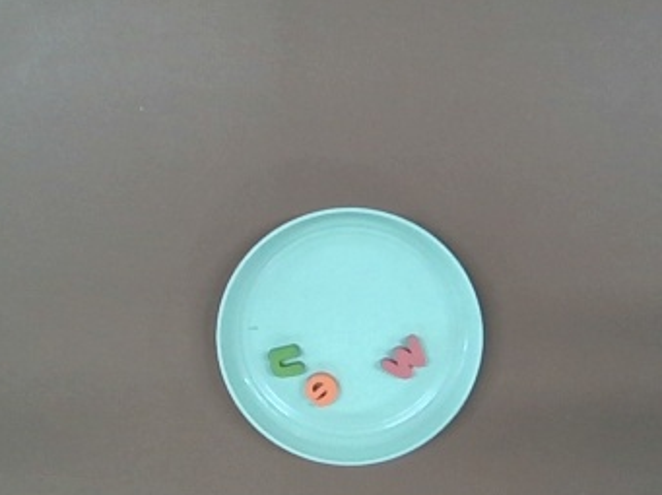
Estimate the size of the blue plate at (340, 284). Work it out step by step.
Actual size: about 19.9 cm
Opposite edges: (216, 336), (482, 336)
Size in the image = 482 - 216 = 266 px
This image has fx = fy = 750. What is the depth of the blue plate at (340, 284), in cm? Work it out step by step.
Distance from the camera = focal length * actual size / size in the image = 750 * 19.9 / 266 = 56.1 cm
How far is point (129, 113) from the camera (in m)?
0.55
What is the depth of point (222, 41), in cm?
53.9
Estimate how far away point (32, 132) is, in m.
0.56
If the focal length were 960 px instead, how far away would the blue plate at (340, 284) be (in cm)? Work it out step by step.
Distance from the camera = focal length * actual size / size in the image = 960 * 19.9 / 266 = 71.8 cm
